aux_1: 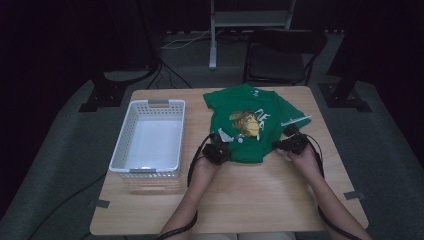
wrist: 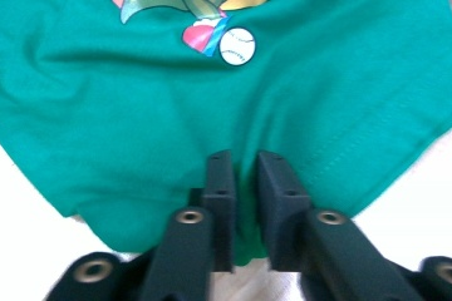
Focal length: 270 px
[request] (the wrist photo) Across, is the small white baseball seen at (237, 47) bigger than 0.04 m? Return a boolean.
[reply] False
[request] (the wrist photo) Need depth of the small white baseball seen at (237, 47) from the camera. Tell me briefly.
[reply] Around 0.130 m.
